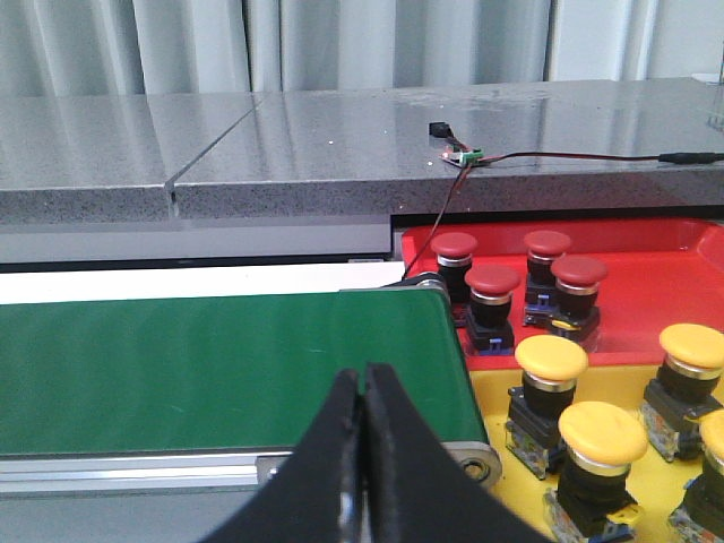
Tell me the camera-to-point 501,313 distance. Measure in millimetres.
394 millimeters
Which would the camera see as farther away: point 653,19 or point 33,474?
point 653,19
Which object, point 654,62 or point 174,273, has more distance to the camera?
point 654,62
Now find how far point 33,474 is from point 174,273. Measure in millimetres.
346 millimeters
